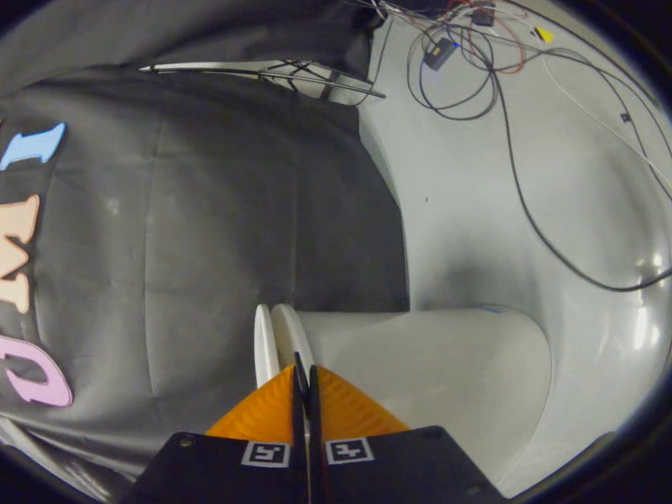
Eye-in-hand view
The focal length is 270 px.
[request] how far away is the surface at (193, 256) from the camera in this shot
In cm, please. Tell me briefly.
[reply] I'd say 44.4 centimeters.
[request] Find the depth of the surface at (267, 118). In cm, please. Tell me briefly.
[reply] I'd estimate 51.7 centimeters.
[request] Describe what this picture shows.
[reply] A gripper with orange fingers reaches toward white rounded objects beside a black cloth with colourful letter shapes on it, with loose cables lying on a pale grey surface.
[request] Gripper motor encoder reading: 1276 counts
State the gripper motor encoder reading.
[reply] 1276 counts
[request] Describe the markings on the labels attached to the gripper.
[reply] Black-and-white square fiducial-style patterns
[request] Estimate the camera's range to the grey floor at (476, 219). In cm, please. Tell me briefly.
[reply] It's about 33.3 centimeters away.
